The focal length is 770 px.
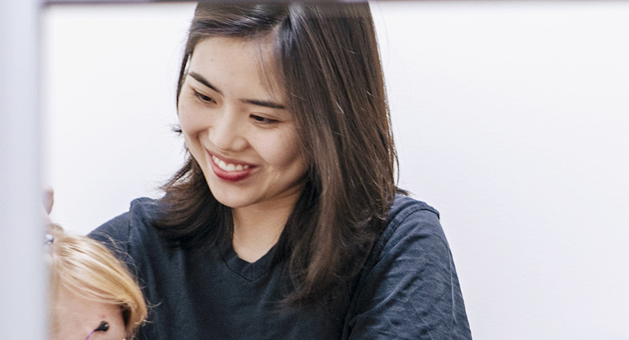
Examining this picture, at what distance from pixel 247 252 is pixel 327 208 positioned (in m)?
0.08

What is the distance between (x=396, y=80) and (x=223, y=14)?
0.50 ft

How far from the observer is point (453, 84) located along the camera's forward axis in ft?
2.08

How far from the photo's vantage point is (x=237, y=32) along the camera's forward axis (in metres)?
0.66

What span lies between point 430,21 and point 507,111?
0.32ft

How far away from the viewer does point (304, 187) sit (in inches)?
25.7

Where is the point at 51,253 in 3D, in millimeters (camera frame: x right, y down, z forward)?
(-212, 69, 661)

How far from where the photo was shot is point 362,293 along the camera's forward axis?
0.63m

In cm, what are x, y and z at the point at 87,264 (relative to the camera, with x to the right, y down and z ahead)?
(-18, 8, 66)

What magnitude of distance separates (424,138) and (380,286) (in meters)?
0.13

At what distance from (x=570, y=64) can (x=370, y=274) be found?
239 millimetres

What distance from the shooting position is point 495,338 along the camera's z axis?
1.99 ft

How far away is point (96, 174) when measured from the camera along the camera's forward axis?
670mm

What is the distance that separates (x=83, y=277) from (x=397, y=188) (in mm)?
267

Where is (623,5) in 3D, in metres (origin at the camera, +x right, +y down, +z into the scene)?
(0.25, -0.13, 0.61)

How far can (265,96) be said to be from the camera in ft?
2.15

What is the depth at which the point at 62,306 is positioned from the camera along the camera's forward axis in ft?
2.15

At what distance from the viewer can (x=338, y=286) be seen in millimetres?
636
